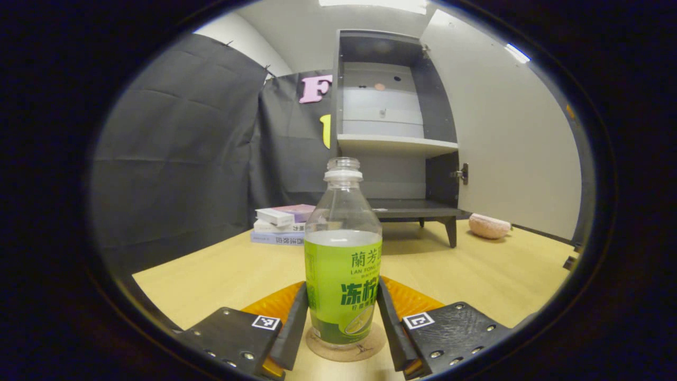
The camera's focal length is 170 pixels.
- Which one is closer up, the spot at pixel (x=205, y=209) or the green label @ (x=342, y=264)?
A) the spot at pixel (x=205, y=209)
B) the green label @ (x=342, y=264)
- B
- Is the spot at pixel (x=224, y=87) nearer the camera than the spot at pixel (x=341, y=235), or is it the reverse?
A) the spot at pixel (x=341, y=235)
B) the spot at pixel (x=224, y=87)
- A
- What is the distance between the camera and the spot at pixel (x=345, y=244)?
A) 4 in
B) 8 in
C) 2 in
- A
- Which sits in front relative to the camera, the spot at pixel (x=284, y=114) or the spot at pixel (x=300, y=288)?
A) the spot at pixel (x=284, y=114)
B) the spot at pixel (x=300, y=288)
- B
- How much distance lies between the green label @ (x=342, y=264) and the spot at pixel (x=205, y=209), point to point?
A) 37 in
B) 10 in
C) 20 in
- A
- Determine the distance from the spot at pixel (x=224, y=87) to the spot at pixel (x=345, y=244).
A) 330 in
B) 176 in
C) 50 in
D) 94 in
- C
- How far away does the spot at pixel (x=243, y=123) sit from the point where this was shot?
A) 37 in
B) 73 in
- A
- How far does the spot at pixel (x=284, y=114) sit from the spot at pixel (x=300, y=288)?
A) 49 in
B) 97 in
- A
